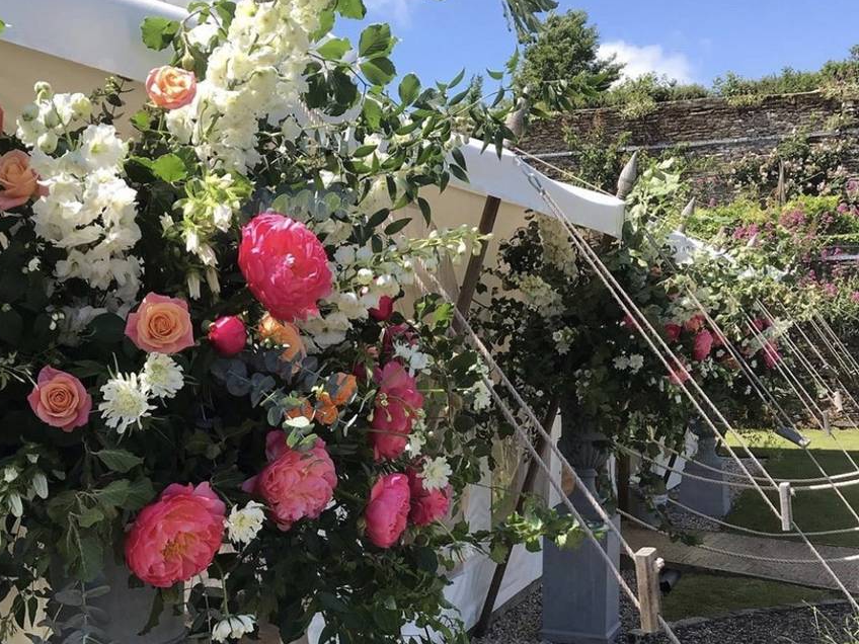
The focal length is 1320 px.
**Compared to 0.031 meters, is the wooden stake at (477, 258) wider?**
yes

